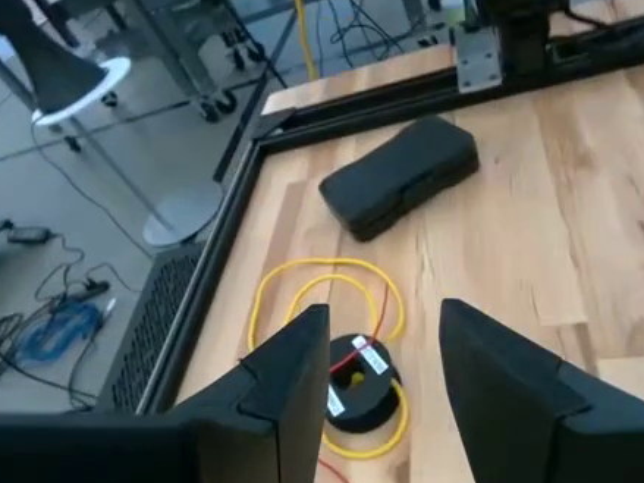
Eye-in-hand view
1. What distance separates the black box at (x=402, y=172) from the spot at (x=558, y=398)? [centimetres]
Roughly 43.7 centimetres in a straight line.
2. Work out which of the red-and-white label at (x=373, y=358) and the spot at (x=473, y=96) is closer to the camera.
The nearer one is the red-and-white label at (x=373, y=358).
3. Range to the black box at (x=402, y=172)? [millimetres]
Roughly 484 millimetres.
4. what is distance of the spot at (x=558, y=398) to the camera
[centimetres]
6.0 centimetres or so.
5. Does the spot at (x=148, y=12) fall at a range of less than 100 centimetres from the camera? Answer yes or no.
no
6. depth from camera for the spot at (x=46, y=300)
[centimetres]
The camera is 206.2 centimetres from the spot at (x=46, y=300).
